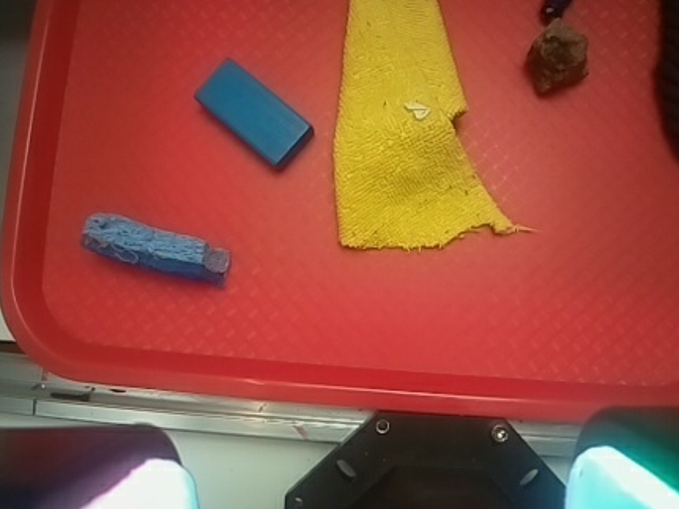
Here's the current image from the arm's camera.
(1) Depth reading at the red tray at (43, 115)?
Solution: ~0.297 m
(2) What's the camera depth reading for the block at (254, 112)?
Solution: ~0.287 m
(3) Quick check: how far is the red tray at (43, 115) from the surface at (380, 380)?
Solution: ~0.241 m
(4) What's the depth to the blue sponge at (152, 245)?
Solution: ~0.277 m
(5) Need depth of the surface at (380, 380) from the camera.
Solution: ~0.272 m
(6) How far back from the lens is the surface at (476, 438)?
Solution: ~0.247 m
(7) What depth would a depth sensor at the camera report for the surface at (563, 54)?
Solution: ~0.266 m
